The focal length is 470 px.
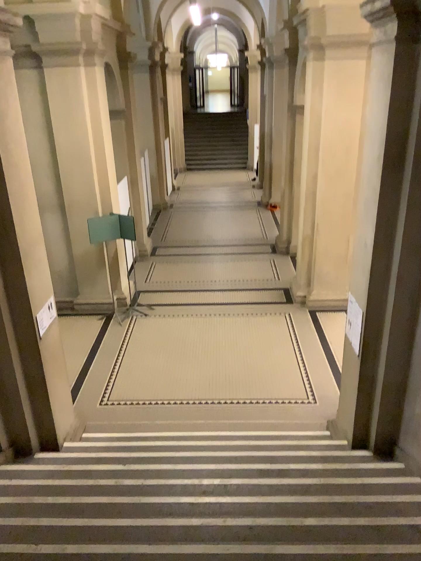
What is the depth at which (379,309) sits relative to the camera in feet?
12.8

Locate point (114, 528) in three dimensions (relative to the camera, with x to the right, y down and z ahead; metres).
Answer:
(-0.60, 1.60, 2.93)

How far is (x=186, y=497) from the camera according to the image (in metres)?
3.41

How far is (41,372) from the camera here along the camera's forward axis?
14.2 ft

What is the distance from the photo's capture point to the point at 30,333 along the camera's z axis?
165 inches

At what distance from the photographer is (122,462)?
4184mm

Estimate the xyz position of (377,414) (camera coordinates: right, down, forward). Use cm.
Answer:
(148, 124, 412)

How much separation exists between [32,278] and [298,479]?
9.28 ft

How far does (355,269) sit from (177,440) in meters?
2.48

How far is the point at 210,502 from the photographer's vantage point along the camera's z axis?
3322mm

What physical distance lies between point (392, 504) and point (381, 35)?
3.30 m

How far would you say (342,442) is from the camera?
4613 millimetres

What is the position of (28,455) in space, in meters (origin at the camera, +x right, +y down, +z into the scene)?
(-1.70, 1.70, 4.37)

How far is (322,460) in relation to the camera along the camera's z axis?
4.17 m

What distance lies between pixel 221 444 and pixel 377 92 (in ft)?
11.4

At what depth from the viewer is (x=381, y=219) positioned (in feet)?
12.1

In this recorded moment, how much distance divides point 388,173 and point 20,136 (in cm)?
293

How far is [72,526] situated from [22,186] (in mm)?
2579
